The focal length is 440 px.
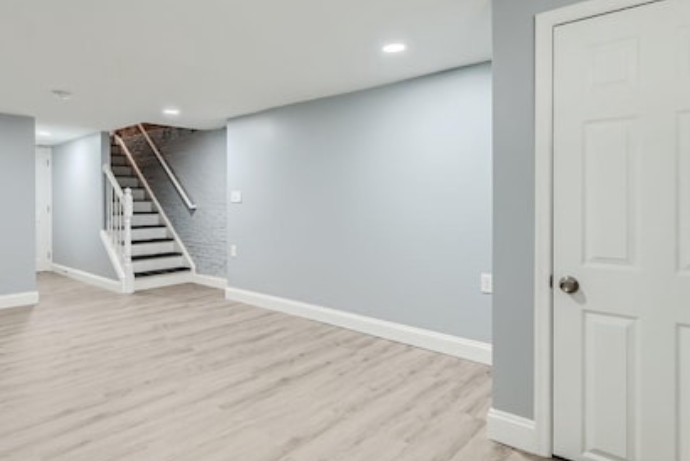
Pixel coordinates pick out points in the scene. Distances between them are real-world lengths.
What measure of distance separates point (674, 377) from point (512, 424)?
2.45 feet

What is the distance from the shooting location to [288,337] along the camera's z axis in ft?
13.3

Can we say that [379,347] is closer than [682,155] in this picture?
No

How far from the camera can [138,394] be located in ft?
9.13

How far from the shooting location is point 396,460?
7.33ft

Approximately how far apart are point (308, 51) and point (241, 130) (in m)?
2.43

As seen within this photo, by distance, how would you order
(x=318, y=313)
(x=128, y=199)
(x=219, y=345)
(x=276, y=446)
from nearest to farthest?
(x=276, y=446)
(x=219, y=345)
(x=318, y=313)
(x=128, y=199)

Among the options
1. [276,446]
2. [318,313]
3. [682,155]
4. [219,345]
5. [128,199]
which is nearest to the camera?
[682,155]

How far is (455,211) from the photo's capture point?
3.59 meters

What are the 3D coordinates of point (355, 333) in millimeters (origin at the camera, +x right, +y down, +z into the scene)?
(75, 943, 4207)

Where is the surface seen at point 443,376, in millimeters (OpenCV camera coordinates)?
(670, 1009, 3268)

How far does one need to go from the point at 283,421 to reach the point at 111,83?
10.1 feet

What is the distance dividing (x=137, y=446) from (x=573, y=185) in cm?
247

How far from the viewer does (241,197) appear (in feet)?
17.5

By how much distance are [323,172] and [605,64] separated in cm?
279

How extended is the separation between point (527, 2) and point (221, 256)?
16.3ft

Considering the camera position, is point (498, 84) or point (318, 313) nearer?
point (498, 84)

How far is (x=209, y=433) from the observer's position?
2.38 m

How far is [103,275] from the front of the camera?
6248 mm

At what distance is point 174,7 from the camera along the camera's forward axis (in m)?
2.23

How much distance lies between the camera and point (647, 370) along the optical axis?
2.04 metres

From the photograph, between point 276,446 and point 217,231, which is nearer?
point 276,446

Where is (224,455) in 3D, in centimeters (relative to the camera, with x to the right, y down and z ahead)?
(-60, 108, 219)
